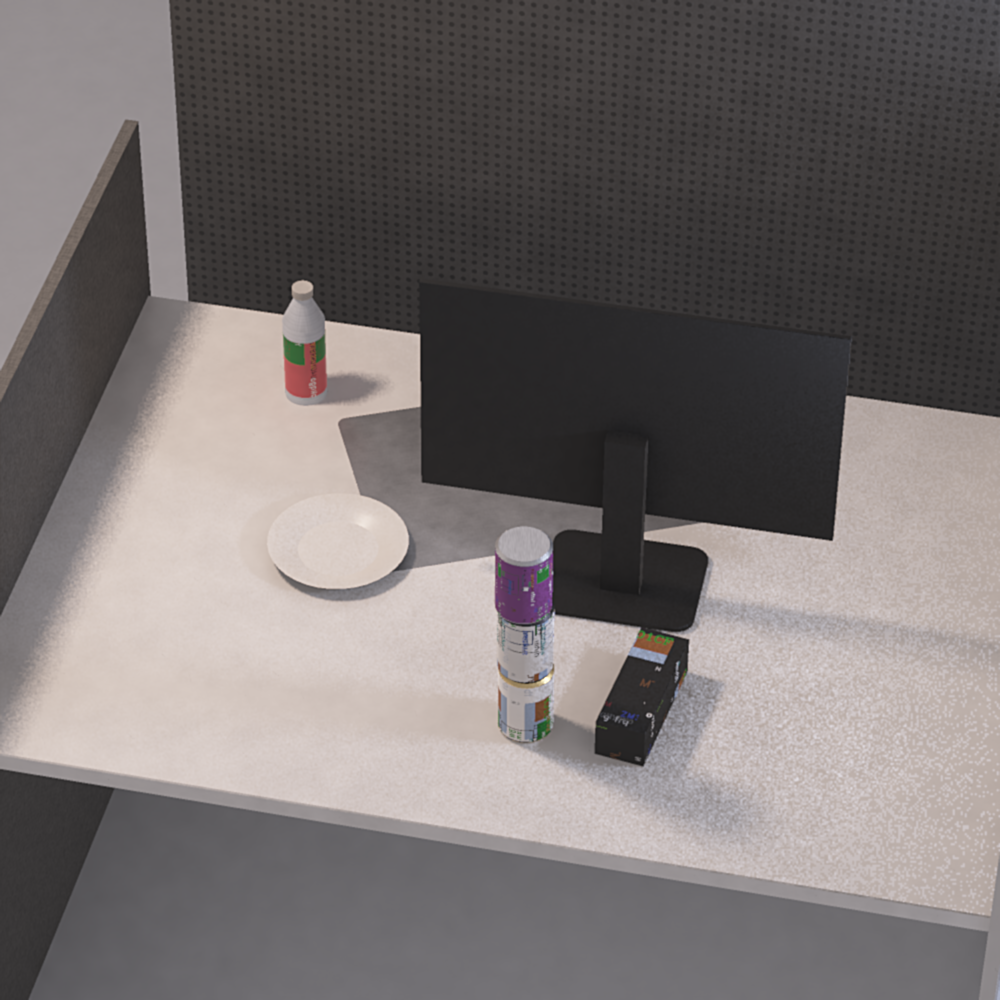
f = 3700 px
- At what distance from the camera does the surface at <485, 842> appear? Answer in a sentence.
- The photo places the surface at <485, 842> at a depth of 4.80 meters.
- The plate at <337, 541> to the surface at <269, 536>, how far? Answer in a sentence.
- A straight line from the plate at <337, 541> to the surface at <269, 536> would be 0.10 meters long.
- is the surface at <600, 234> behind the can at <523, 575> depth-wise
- yes
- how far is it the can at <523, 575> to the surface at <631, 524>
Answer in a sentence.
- The segment joining the can at <523, 575> and the surface at <631, 524> has a length of 0.36 meters.
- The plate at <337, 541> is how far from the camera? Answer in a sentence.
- The camera's distance to the plate at <337, 541> comes out to 5.20 meters.
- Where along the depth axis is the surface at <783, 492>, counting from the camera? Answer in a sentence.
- The depth of the surface at <783, 492> is 4.97 meters.
